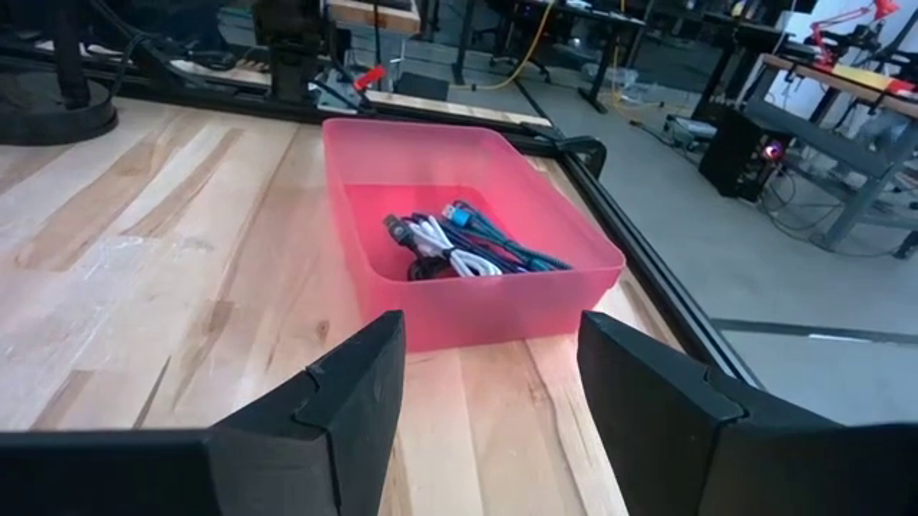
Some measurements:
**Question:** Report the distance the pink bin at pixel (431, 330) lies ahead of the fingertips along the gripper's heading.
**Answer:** 169 millimeters

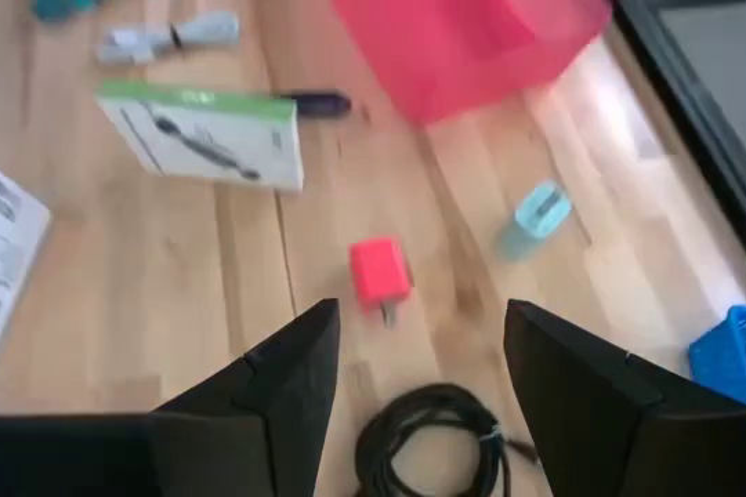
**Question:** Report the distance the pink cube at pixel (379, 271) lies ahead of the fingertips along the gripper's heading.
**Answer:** 168 millimeters

